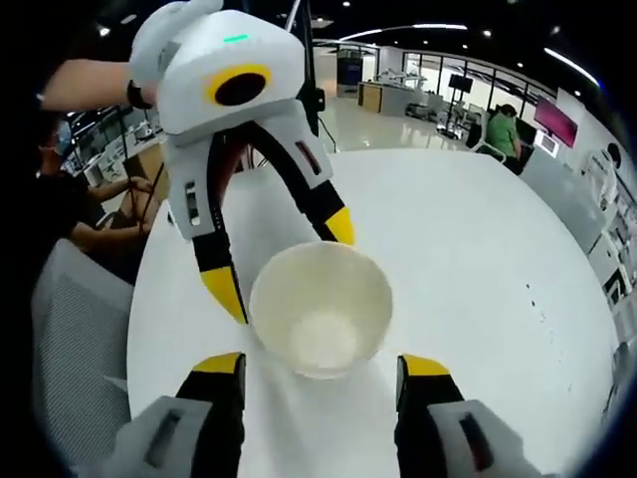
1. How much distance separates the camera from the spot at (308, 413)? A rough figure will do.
15 centimetres.
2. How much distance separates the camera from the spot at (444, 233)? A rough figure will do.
30 centimetres.
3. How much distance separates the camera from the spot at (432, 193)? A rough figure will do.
37 centimetres.
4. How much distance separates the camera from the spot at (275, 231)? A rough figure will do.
30 centimetres.
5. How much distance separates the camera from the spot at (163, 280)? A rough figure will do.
25 centimetres.
